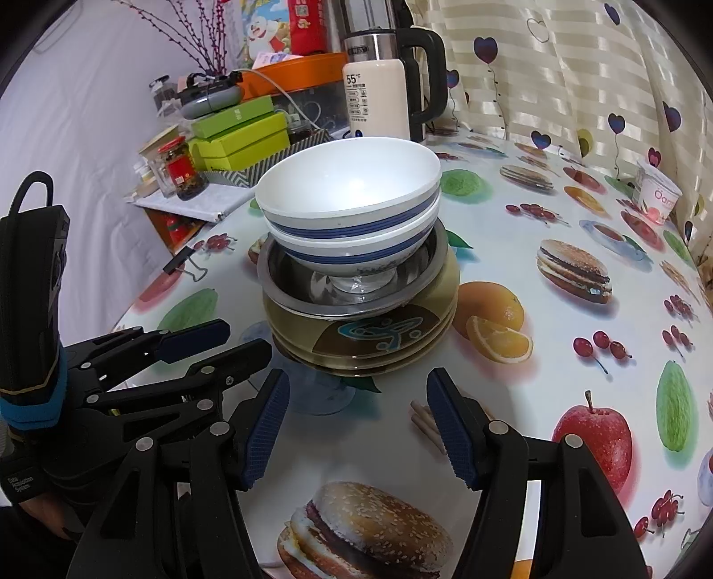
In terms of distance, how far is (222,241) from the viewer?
1.071 ft

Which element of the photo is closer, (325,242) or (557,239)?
(325,242)

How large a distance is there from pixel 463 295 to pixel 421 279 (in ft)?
0.272

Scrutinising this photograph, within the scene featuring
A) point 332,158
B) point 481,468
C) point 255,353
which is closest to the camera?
point 481,468

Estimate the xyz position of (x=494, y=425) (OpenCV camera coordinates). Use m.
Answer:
(0.044, 0.039, 0.072)

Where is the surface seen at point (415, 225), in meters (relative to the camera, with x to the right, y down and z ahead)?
(0.030, -0.039, 0.131)

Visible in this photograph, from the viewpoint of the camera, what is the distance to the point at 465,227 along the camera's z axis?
0.888ft

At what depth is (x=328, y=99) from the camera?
53.4 cm

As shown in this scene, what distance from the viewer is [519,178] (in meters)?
0.340

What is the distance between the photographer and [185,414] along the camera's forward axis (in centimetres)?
8.2

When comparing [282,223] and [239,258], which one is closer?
[282,223]

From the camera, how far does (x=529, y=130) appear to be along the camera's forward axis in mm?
419

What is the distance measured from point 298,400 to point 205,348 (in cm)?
7.4

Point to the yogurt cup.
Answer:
[657,196]

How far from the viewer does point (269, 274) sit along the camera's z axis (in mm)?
172

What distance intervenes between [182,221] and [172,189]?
1.291 ft

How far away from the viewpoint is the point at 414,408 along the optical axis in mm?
162

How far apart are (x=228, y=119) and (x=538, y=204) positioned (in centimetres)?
53.5
